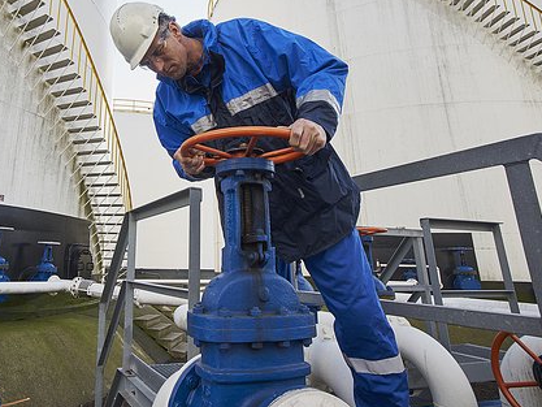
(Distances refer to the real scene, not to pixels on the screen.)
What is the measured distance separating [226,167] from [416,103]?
237 inches

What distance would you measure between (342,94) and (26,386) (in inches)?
136

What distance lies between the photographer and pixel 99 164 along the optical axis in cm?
485

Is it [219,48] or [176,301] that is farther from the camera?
[176,301]

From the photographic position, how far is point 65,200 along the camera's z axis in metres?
4.51

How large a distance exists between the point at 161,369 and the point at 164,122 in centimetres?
171

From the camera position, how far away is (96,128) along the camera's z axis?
464 cm

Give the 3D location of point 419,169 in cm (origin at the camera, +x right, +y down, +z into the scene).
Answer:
(54, -12, 144)

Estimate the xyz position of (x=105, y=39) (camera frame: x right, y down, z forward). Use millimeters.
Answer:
(-2717, -2686, 5778)

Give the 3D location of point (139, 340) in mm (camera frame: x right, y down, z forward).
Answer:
(-1769, 1836, 4695)

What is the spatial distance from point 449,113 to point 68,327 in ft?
20.2

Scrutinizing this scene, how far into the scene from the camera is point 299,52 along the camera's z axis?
130cm

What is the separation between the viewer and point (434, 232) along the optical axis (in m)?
5.90

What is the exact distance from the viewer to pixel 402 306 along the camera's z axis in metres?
1.33

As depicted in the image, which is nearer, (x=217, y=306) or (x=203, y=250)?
(x=217, y=306)

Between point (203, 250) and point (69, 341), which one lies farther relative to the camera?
point (203, 250)

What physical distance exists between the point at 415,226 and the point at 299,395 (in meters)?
5.57

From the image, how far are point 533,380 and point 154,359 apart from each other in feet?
13.7

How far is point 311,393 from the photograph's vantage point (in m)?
0.67

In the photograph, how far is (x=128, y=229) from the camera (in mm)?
2254

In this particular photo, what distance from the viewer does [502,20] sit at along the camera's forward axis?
646 cm

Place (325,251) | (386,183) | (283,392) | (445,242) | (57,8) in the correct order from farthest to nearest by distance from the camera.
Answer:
(445,242)
(57,8)
(386,183)
(325,251)
(283,392)

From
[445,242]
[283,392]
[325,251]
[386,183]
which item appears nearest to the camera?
[283,392]
